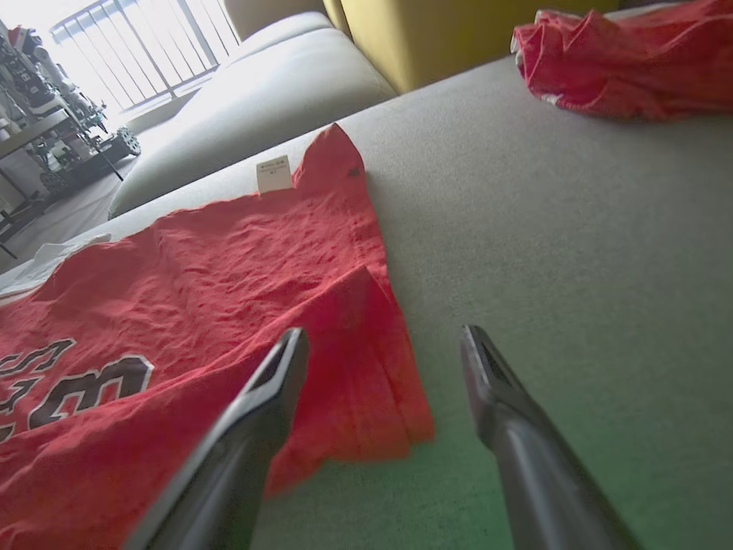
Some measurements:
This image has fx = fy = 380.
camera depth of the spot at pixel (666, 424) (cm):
11.6
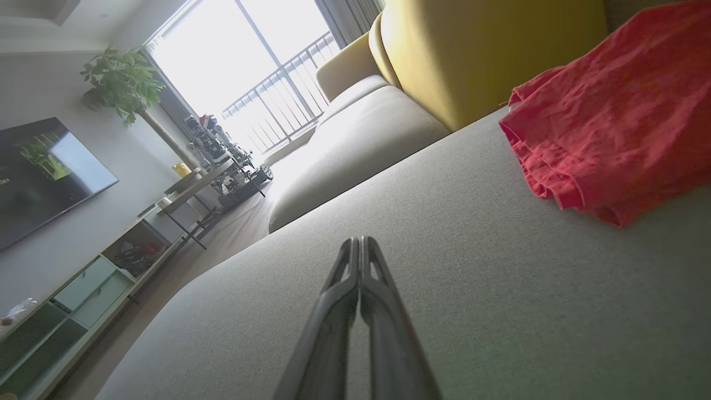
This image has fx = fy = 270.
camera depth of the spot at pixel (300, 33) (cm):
346.8
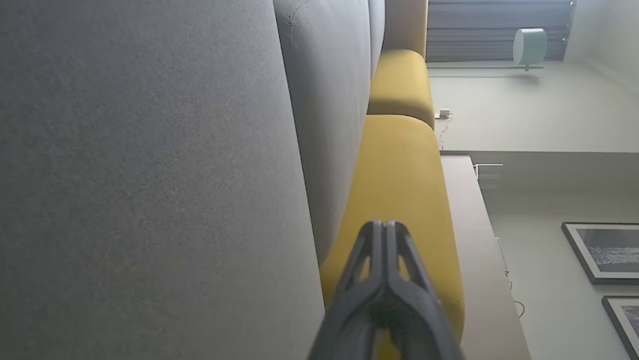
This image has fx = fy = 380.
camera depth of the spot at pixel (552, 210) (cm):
192.6
